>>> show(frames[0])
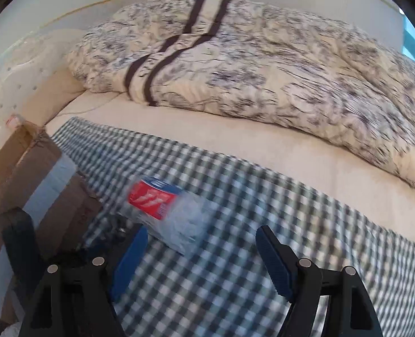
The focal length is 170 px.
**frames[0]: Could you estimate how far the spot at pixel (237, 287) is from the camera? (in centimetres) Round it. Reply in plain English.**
Along the camera's viewing axis, the spot at pixel (237, 287) is 15 centimeters out.

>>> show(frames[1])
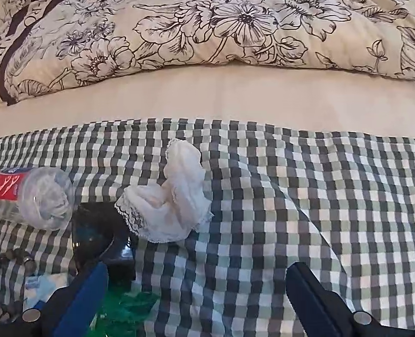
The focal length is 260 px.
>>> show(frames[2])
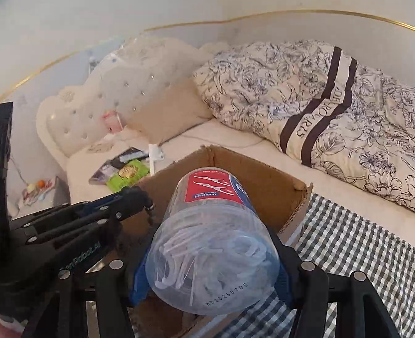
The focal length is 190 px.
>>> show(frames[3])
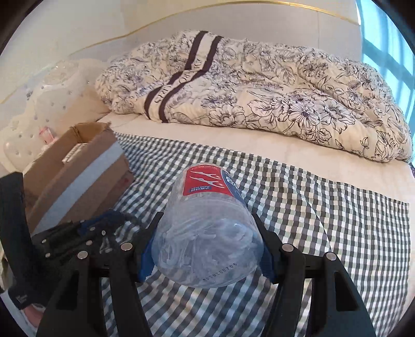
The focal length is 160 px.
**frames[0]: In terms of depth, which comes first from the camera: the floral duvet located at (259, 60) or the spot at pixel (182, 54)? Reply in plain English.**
Of the floral duvet located at (259, 60) and the spot at pixel (182, 54), the camera is closer to the floral duvet located at (259, 60).

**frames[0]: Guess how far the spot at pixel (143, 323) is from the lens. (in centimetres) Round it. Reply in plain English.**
The depth at the spot at pixel (143, 323) is 12 centimeters.

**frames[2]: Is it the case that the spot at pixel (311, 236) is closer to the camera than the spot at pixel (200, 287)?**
no

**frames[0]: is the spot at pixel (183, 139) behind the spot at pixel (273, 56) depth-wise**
no

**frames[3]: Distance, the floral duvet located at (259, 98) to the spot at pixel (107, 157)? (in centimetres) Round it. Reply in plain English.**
The vector from the floral duvet located at (259, 98) to the spot at pixel (107, 157) has a length of 40 centimeters.

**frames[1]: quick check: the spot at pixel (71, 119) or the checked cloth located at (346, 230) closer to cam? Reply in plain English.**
Between the checked cloth located at (346, 230) and the spot at pixel (71, 119), the nearer to the camera turns out to be the checked cloth located at (346, 230).

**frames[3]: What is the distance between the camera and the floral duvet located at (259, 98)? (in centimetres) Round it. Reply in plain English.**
The floral duvet located at (259, 98) is at a depth of 39 centimeters.

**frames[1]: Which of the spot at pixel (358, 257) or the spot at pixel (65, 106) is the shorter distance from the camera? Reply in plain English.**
Of the spot at pixel (358, 257) and the spot at pixel (65, 106), the camera is closer to the spot at pixel (358, 257).

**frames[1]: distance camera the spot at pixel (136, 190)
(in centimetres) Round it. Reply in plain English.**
The camera is separated from the spot at pixel (136, 190) by 20 centimeters.

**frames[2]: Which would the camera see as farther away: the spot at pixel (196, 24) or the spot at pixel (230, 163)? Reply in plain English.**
Between the spot at pixel (230, 163) and the spot at pixel (196, 24), the one that lies farther from the camera is the spot at pixel (196, 24).

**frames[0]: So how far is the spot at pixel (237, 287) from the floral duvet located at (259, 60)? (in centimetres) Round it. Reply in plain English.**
Straight-line distance, the spot at pixel (237, 287) to the floral duvet located at (259, 60): 43 centimeters.

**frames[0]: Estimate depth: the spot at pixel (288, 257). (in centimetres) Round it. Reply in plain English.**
The spot at pixel (288, 257) appears at a camera distance of 7 centimeters.

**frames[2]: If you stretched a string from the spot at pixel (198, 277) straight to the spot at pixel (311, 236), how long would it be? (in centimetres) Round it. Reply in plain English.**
As the crow flies, the spot at pixel (198, 277) to the spot at pixel (311, 236) is 34 centimeters.

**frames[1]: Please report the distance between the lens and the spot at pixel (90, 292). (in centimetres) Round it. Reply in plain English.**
Measured from the camera, the spot at pixel (90, 292) is 8 centimeters away.

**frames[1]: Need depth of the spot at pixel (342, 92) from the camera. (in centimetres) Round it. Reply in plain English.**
The photo places the spot at pixel (342, 92) at a depth of 31 centimeters.

